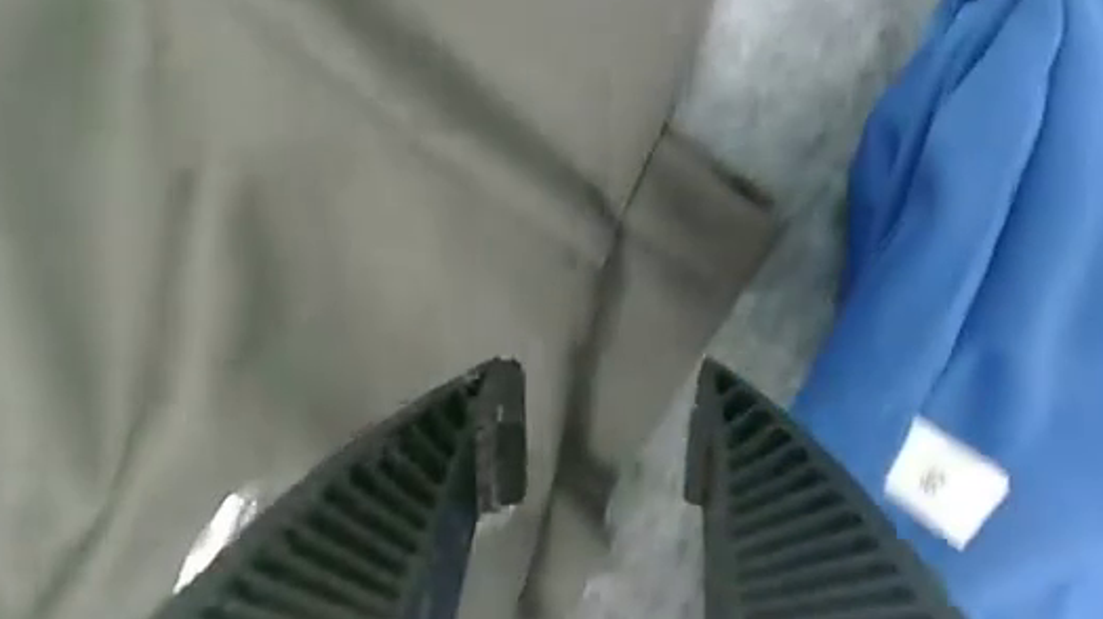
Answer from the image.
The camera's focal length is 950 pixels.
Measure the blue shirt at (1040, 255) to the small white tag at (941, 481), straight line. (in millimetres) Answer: 41 millimetres.
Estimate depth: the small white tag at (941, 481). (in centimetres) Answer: 16.0 centimetres.
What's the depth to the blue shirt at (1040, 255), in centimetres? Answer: 15.1 centimetres.
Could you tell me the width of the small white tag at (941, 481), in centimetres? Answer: 1.9 centimetres.
